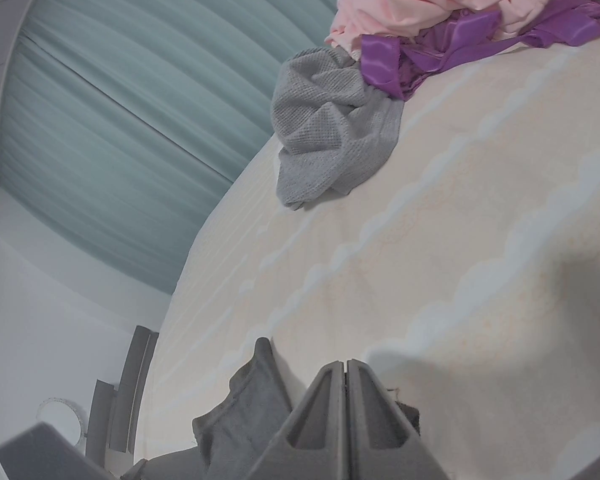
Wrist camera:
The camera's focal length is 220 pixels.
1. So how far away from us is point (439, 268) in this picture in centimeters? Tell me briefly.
Somewhere near 9.0 cm.
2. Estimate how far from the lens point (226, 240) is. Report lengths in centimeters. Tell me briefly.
Somewhere near 51.6 cm.
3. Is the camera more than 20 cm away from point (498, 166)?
no
